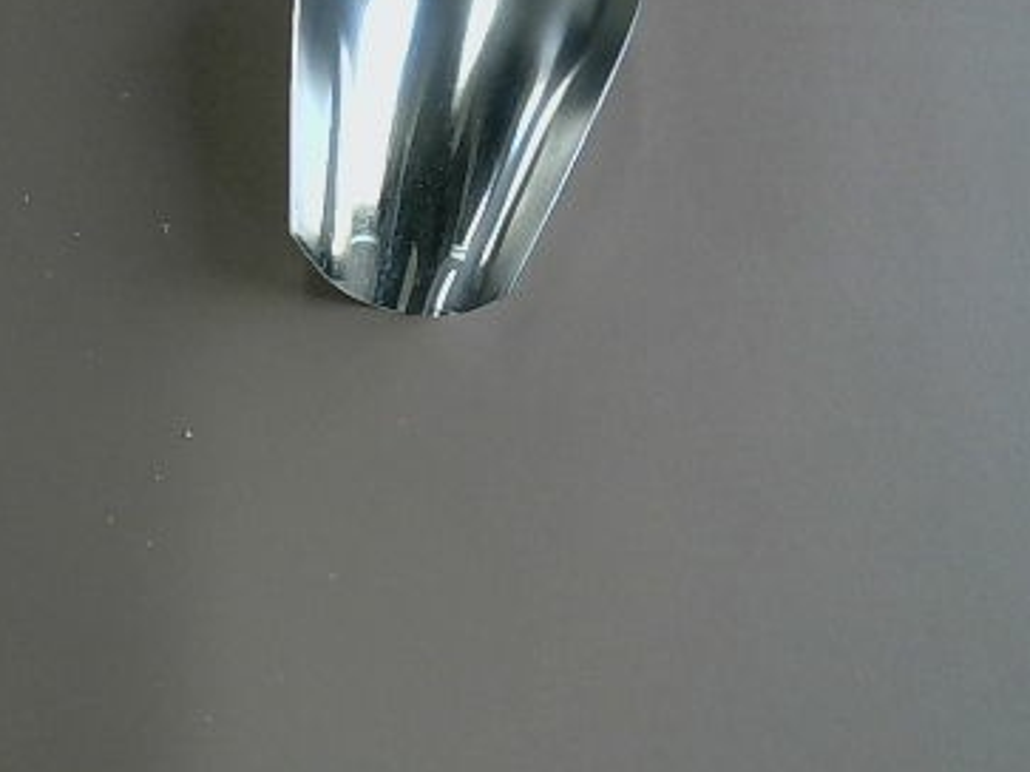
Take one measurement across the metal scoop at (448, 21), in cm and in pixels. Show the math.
Physical span ≈ 9.5 cm
Edge pixels: (295, 13), (629, 32)
Span in the image = √((629 - 295)² + (32 - 13)²) = 335 px
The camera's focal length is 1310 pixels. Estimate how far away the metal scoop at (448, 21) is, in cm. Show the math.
Depth = focal length · physical span / span in the image = 1310 · 9.5 / 335 = 37.1 cm
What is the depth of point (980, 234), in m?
0.406
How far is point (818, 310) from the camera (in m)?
0.404
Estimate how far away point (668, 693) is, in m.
0.401
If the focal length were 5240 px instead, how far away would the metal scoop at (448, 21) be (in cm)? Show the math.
Depth = focal length · physical span / span in the image = 5240 · 9.5 / 335 = 148.6 cm
